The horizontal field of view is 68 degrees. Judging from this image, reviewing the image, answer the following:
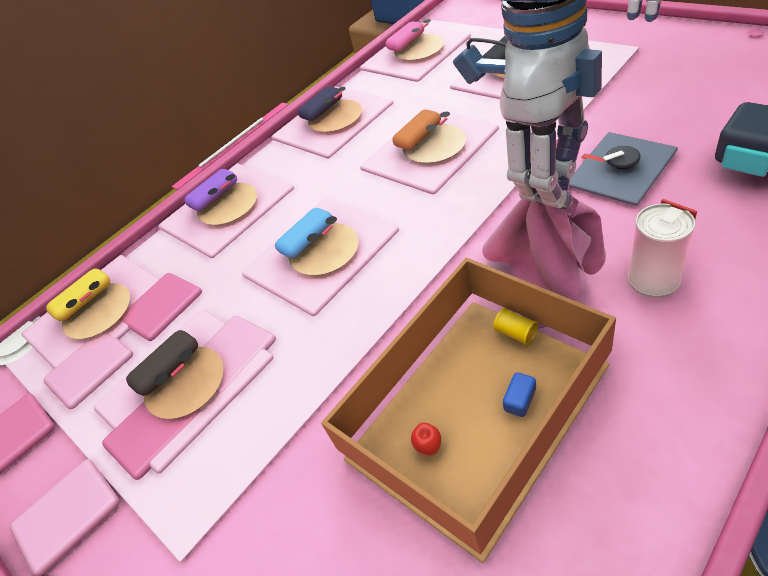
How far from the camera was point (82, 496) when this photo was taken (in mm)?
609

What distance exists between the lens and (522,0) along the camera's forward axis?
39.0cm

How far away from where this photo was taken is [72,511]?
1.965 feet

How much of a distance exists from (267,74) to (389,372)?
233.2cm

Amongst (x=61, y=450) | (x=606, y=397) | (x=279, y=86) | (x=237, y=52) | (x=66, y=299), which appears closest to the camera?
(x=606, y=397)

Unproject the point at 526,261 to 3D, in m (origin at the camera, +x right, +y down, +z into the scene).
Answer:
(0.172, -0.032, 0.686)

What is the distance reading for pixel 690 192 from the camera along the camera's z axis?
28.69 inches

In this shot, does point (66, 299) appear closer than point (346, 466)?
No

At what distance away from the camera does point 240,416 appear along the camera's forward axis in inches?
25.35

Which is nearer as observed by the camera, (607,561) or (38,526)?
(607,561)

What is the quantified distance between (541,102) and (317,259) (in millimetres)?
413

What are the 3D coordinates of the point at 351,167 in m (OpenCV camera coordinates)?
(-0.053, -0.195, 0.918)

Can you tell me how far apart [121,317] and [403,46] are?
717mm

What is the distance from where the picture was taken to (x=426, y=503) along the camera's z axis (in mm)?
469

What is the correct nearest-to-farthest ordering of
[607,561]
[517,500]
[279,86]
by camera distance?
[607,561], [517,500], [279,86]

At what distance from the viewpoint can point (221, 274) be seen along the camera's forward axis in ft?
2.667

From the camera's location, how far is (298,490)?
0.575 meters

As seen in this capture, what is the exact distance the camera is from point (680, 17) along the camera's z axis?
1013mm

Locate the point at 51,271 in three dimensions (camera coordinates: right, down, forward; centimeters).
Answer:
(-127.3, -6.3, 217.1)

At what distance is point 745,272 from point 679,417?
207mm

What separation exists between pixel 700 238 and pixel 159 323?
692 mm

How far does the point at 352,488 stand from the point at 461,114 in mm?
645

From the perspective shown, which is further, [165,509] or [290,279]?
[290,279]
